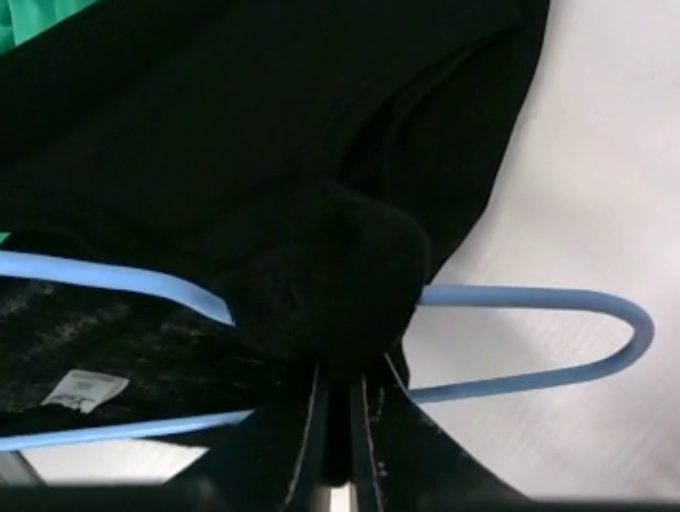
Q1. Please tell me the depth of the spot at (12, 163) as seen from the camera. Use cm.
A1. That's 27.6 cm.

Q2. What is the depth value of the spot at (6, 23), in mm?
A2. 355 mm, roughly.

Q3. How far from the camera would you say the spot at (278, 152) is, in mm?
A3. 294 mm from the camera.

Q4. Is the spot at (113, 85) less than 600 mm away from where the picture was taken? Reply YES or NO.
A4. YES.

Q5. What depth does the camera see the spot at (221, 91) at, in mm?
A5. Looks like 300 mm.

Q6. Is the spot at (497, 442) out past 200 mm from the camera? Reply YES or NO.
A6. YES.

